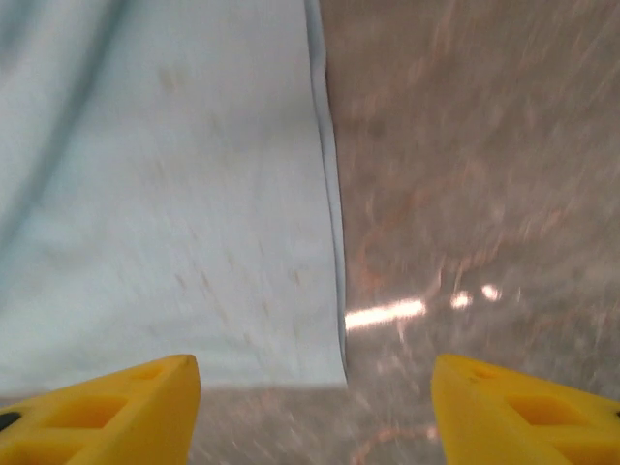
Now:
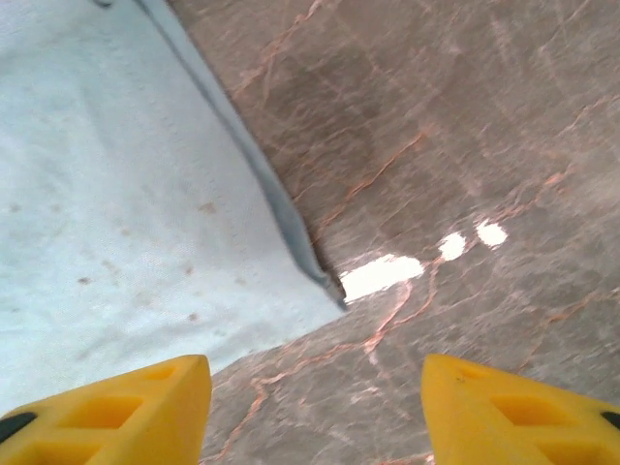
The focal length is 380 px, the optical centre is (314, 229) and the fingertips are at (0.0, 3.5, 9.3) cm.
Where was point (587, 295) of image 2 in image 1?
[570, 310]
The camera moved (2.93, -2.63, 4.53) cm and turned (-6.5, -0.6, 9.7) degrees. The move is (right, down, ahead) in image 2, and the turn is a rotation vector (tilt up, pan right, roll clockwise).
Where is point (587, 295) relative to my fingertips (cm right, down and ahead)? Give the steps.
Match in image 1: (570, 310)
Lens distortion: small
Corrected for the turn = (570, 310) rotated by (6.5, 0.6, -9.7) degrees = (579, 222)
Shift in y = 222 - 295 = -73 px
Pixels from centre = 222 - 229 = -7 px
Depth = (focal length * move down - pixels from centre * move ahead) / shift = (380 * (-2.63) - (-7) * 4.53) / (-73) = (-999.4 - (-31.71)) / (-73) = -967.69 / (-73) = 13.3 cm
Right of the camera = (x - centre x) * depth / focal length = (587 - 314) * 13.3 / 380 = 9.6 cm
Down from the camera = (y - centre y) * depth / focal length = (295 - 229) * 13.3 / 380 = 2.3 cm
From the fingertips = (right, down, depth) - fingertips = (9.6, 2.3, 13.3) - (0.0, 3.5, 9.3) = (9.6, -1.2, 4.0) cm
Would the fingertips close on that exact spot? no
